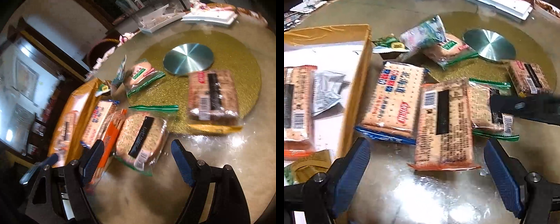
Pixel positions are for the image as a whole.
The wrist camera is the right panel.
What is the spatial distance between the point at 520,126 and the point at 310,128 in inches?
11.53

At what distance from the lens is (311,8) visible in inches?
18.47

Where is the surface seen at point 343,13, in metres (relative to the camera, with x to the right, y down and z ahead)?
(-0.228, -0.273, 0.431)

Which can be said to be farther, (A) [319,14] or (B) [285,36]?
(A) [319,14]

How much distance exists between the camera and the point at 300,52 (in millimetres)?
280

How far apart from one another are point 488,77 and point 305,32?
0.34 m

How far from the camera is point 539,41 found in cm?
41.4

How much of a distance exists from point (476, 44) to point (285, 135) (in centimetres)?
35.4

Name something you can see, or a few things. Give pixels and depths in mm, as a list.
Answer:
- blue-edged pack [396, 98]: 214 mm
- silver disc [488, 44]: 341 mm
- yellow-rimmed box [357, 80]: 207 mm
- orange-edged pack [444, 124]: 186 mm

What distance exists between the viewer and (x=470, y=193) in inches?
8.05

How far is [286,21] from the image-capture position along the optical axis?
0.41m

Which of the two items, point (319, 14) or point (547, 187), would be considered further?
point (319, 14)

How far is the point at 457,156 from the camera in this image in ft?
0.53

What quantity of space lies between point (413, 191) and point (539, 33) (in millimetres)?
552

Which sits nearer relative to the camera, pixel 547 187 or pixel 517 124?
pixel 547 187

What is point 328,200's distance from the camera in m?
0.07

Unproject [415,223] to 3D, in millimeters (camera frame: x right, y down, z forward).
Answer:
(-8, 127, 181)

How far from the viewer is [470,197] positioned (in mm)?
201
